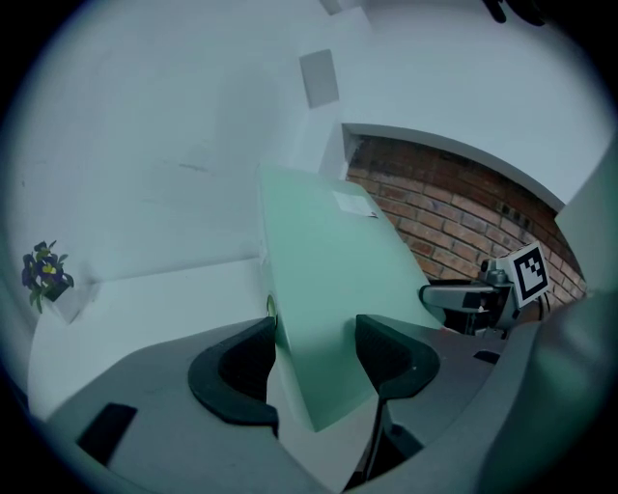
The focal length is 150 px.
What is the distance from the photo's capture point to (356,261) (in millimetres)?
124

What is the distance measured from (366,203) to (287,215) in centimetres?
11.9

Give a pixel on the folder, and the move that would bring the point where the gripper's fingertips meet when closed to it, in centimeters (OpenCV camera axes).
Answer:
(328, 281), offset (0.3, -2.8, -0.4)

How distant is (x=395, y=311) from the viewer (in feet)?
0.373

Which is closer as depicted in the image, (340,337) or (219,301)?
(340,337)

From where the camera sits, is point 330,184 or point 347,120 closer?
point 330,184

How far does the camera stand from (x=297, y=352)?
74mm

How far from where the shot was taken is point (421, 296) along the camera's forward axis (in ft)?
0.442

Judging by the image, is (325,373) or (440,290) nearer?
(325,373)

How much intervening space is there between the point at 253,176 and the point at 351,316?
518mm

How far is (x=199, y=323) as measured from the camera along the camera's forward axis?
0.240 meters

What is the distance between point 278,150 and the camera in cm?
48.9

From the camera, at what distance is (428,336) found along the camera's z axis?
0.050m

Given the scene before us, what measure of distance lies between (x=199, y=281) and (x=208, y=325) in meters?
0.157

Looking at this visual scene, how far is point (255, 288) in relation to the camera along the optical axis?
1.348 ft

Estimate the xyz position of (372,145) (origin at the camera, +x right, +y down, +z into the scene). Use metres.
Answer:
(0.276, -0.480, 0.578)

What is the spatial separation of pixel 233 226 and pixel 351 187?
16.65 inches

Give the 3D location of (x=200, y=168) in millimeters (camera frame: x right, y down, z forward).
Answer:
(-307, -214, 309)
